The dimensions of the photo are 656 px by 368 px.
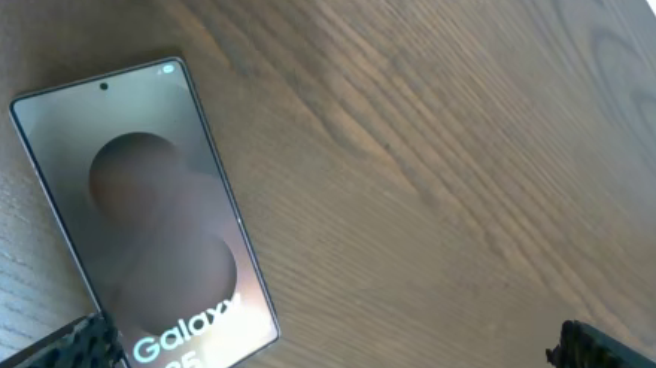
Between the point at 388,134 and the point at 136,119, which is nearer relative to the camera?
the point at 136,119

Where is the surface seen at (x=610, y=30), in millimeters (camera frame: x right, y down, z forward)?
(295, -160, 489)

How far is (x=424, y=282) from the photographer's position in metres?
0.353

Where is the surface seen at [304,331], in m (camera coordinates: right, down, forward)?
(-0.014, 0.090, 0.299)

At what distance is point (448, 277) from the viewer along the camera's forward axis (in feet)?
1.204

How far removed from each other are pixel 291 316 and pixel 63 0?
20.4 cm

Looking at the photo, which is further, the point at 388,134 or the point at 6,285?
the point at 388,134

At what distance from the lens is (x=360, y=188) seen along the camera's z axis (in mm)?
318

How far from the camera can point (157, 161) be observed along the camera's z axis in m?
0.238

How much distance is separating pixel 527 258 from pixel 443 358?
0.404ft

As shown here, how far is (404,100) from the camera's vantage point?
337 millimetres

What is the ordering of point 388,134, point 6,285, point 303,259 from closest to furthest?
point 6,285, point 303,259, point 388,134

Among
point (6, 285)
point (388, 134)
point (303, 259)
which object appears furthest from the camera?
point (388, 134)

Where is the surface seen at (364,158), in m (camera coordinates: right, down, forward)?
(0.024, -0.017, 0.319)

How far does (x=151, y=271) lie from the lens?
0.238 m

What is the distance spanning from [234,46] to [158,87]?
53 mm

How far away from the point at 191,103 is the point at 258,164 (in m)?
0.053

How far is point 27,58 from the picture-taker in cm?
21.6

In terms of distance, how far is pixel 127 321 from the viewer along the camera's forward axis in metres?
0.233

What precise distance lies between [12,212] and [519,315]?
37.9 centimetres

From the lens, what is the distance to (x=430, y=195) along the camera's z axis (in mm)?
353

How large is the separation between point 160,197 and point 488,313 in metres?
0.282

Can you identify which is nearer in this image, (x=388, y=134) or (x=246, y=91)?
(x=246, y=91)
